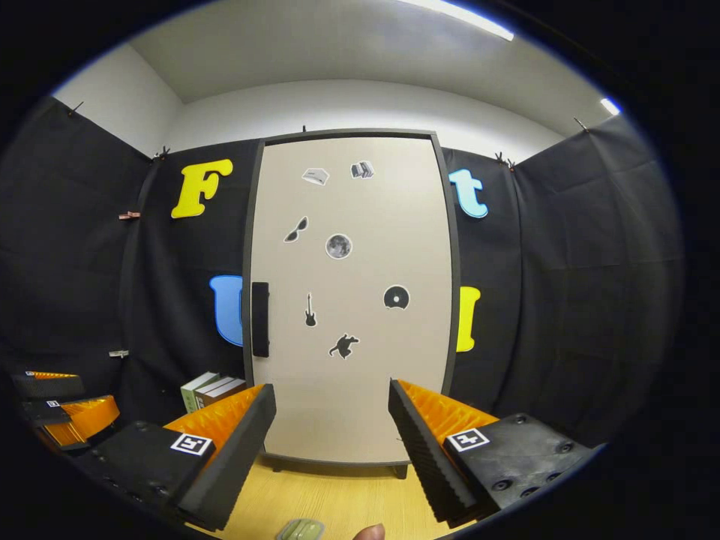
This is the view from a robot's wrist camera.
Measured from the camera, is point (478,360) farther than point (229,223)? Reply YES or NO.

YES

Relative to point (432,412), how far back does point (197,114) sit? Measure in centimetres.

approx. 63.1 centimetres

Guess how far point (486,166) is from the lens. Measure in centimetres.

approx. 111.2 centimetres

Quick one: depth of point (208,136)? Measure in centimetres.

approx. 74.6 centimetres

